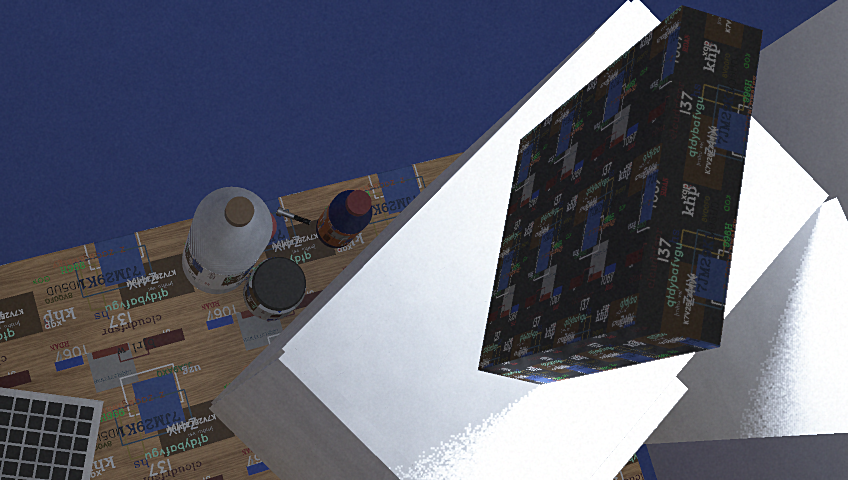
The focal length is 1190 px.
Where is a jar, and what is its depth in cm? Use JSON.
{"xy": [274, 288], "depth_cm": 146.6}
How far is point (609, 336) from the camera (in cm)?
66.9
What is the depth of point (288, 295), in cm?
146.8
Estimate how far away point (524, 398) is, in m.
0.902
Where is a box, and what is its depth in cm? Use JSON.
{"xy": [627, 209], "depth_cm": 67.6}
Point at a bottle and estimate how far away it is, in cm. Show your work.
Location: (226, 239)
Endpoints: (192, 224), (258, 257)
Size in the image = √((258 − 192)² + (257 − 224)²) = 74 px
Physical size ≈ 8.1 cm
Distance = focal length × physical size ÷ size in the image = 1190 × 8.1 ÷ 74 = 130.3 cm
